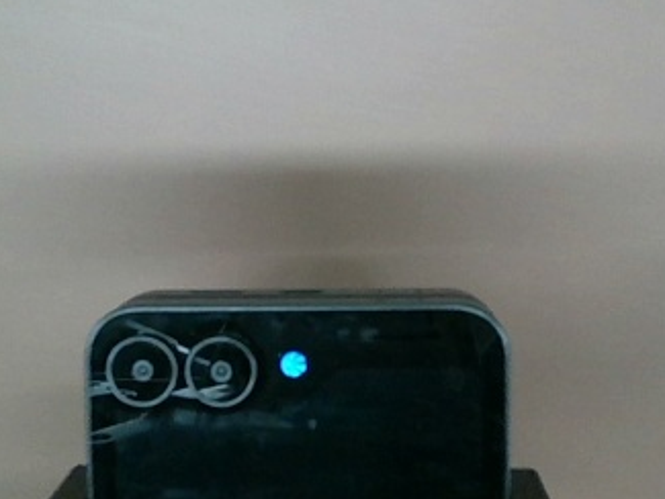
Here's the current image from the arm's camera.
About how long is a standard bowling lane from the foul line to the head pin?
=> About 18 metres (60 feet)
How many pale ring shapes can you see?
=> There are two pale rings, side by side.
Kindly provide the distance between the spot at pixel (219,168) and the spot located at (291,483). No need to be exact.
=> That's roughly 110 millimeters.
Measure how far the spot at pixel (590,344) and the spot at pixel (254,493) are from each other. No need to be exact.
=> They're about 140 millimeters apart.
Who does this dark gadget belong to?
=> I can't tell from the photo who owns it.
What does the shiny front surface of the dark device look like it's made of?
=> It looks like glass or glossy plastic.
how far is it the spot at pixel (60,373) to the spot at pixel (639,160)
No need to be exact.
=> Approximately 179 millimeters.
